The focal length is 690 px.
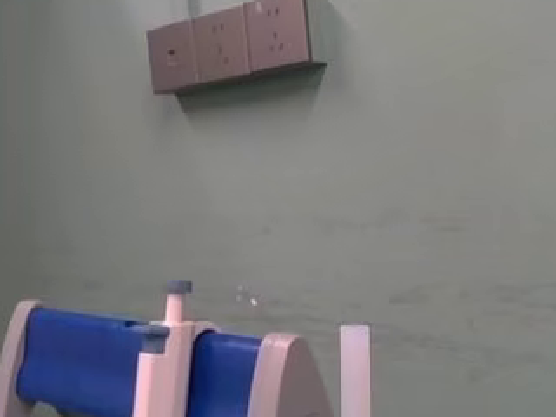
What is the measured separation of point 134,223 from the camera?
1.034 m

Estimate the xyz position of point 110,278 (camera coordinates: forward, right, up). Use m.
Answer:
(1.083, -0.261, -0.110)

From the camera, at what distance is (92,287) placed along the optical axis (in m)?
1.110

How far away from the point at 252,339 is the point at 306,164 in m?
0.453

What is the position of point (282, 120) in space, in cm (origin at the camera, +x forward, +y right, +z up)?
(85.1, 0.6, 10.9)

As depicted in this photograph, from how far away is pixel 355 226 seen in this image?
80.0 cm

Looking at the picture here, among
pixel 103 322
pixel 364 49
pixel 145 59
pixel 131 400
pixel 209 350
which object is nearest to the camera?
pixel 209 350

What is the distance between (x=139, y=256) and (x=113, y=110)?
0.223 m

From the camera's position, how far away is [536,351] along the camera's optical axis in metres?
0.681

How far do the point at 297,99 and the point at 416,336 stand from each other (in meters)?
0.313

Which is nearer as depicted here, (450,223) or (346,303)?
(450,223)

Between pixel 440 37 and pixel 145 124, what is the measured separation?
467 millimetres

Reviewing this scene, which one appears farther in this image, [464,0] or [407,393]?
[407,393]

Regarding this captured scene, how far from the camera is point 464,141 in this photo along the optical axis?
0.708 metres

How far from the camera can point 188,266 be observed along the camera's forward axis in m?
0.974

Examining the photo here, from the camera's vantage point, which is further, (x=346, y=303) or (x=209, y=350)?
(x=346, y=303)

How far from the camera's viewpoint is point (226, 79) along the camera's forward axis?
33.64 inches

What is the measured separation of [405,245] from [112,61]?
1.784 ft

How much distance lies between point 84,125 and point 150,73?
0.561ft

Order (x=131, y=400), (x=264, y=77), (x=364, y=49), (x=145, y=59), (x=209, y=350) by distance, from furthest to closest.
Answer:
(x=145, y=59)
(x=264, y=77)
(x=364, y=49)
(x=131, y=400)
(x=209, y=350)

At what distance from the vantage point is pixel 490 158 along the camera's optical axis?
27.28 inches

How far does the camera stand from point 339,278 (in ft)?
2.684

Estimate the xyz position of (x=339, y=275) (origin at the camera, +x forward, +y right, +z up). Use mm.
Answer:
(818, 74, -80)
